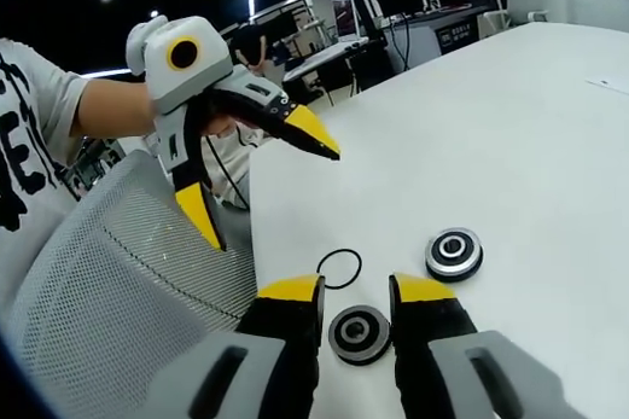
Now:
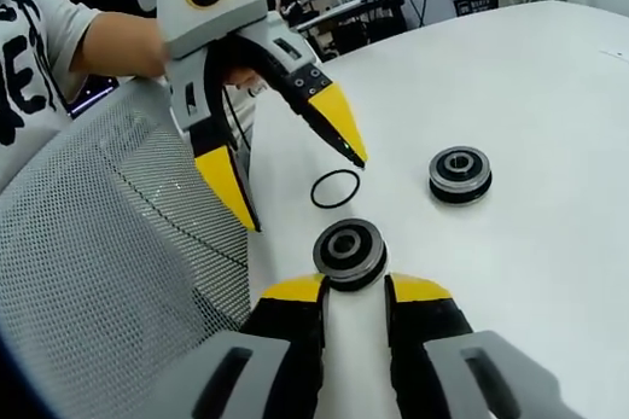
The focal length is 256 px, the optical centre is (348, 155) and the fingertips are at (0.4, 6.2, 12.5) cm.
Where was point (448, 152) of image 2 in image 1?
[442, 236]
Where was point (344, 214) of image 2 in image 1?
[351, 295]
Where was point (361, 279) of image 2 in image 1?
[372, 357]
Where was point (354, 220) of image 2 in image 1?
[361, 307]
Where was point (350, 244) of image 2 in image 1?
[360, 330]
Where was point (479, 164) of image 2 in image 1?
[471, 244]
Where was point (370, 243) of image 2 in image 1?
[377, 328]
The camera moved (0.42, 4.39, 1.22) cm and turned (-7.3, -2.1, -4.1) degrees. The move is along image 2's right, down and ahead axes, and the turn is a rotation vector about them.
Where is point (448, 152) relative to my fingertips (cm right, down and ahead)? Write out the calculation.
In image 1: (442, 236)
Lens distortion: too large to triangulate
Estimated depth ~ 16.8 cm
Right of the camera ~ 6.9 cm
Down from the camera ~ -0.2 cm
Offset = (right, down, depth) - fingertips = (6.9, -0.2, 16.8) - (0.4, 6.2, 12.5) = (6.5, -6.4, 4.3) cm
Would closing now pinch that exact spot? no
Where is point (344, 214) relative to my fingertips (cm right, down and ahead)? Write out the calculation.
In image 1: (351, 295)
Lens distortion: too large to triangulate
Estimated depth ~ 18.1 cm
Right of the camera = (x - centre x) * depth / focal length = (344 - 348) * 18.1 / 256 = -0.3 cm
Down from the camera = (y - centre y) * depth / focal length = (214 - 155) * 18.1 / 256 = 4.2 cm
Offset = (right, down, depth) - fingertips = (-0.3, 4.2, 18.1) - (0.4, 6.2, 12.5) = (-0.7, -2.0, 5.6) cm
Would closing now pinch that exact spot? no
